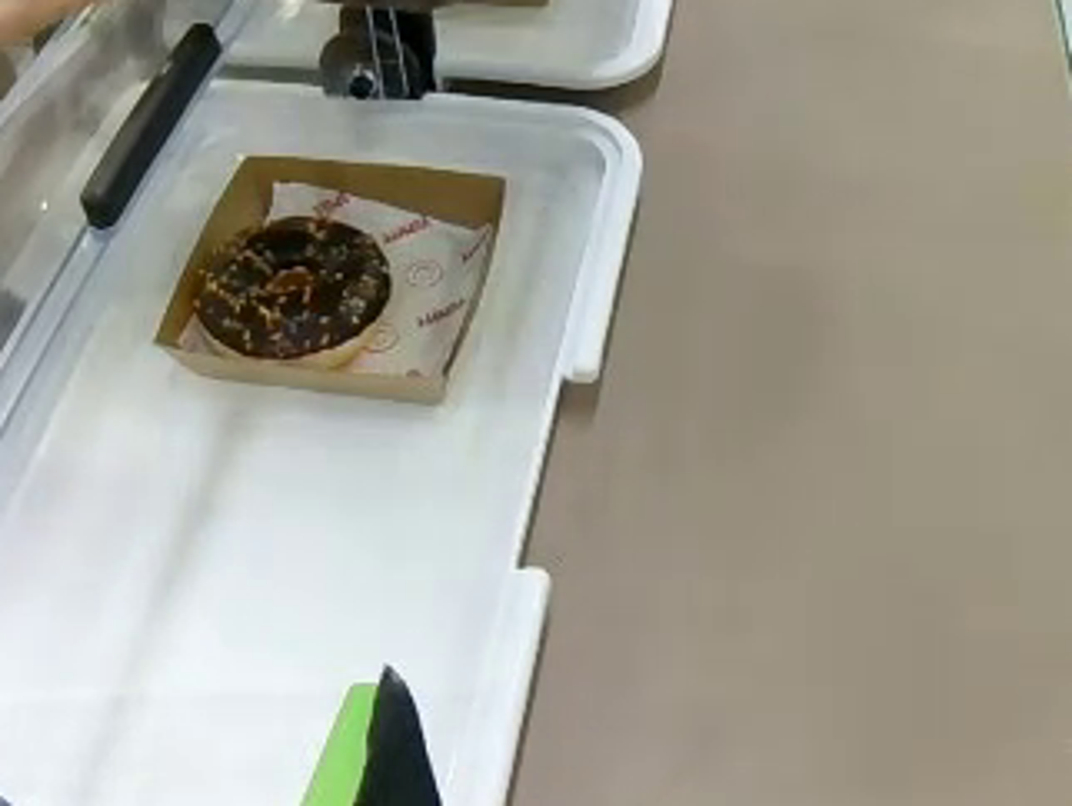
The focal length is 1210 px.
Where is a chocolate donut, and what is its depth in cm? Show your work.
Location: (294, 294)
Opposite edges: (202, 280), (388, 298)
Span in pixels = sqrt((388 - 202)^2 + (298 - 280)^2) = 187 px
Real span ≈ 9.0 cm
Depth = focal length * real span / span in pixels = 1210 * 9.0 / 187 = 58.2 cm
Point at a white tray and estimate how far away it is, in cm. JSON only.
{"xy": [597, 38], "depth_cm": 71.0}
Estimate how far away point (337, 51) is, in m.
0.628
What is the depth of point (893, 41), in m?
0.735
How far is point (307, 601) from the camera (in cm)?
47.4
